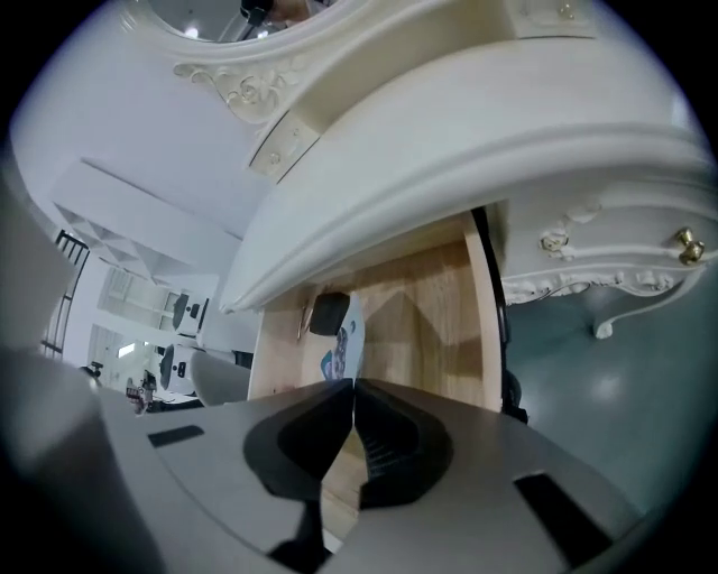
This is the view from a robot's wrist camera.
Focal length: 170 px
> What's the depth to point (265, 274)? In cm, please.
15.1 cm.
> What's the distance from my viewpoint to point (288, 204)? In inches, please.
7.3 in.
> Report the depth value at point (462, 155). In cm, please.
5.1 cm.
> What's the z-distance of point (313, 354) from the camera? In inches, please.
11.3 in.
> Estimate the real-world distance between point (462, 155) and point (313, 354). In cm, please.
31.2 cm.
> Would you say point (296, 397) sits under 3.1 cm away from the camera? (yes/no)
No.
